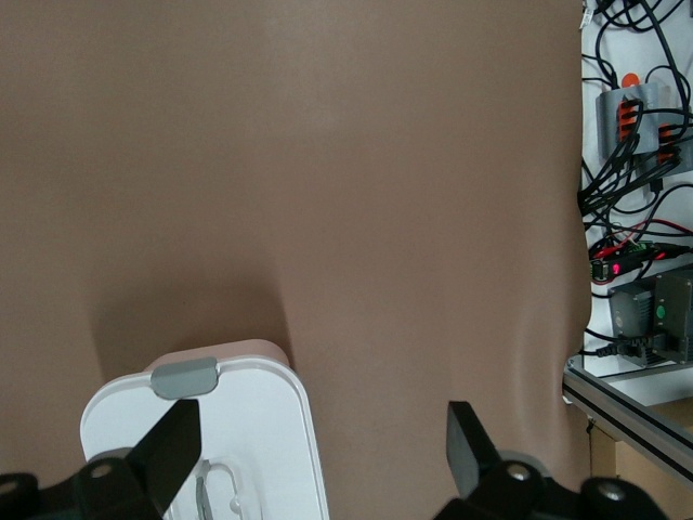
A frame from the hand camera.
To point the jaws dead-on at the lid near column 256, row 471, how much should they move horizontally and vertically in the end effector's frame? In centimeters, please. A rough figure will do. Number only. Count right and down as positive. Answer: (-9, 19)
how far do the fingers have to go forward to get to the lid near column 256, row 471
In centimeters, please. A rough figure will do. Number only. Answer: 28
